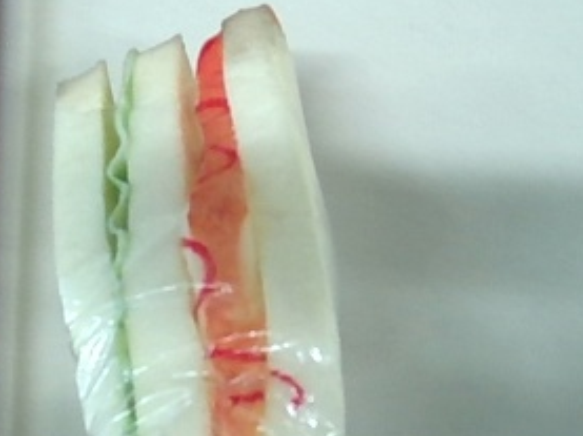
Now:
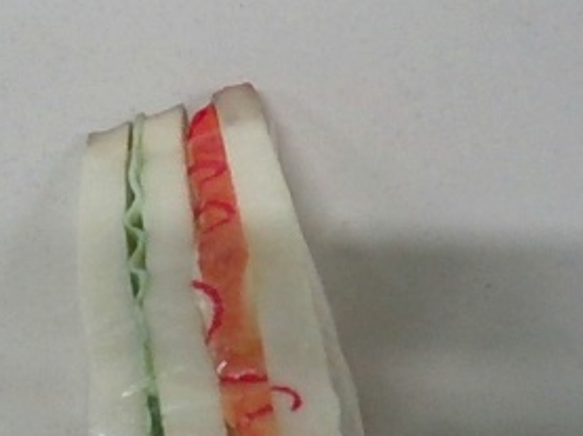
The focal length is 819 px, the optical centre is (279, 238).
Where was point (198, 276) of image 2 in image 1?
moved
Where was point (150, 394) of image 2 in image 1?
moved
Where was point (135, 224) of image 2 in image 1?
moved
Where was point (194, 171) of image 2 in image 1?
moved
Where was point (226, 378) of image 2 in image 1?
moved
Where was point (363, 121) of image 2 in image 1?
out of view
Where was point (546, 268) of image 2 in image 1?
out of view
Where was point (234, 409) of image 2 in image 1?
moved
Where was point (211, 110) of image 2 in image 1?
moved
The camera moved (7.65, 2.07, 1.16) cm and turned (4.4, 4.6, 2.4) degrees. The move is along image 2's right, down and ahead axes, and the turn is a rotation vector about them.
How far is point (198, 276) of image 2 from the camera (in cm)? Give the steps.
In image 1: it moved, so can't triangulate
Depth: about 17.0 cm
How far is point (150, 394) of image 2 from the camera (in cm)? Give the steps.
In image 1: it moved, so can't triangulate
Depth: about 15.8 cm
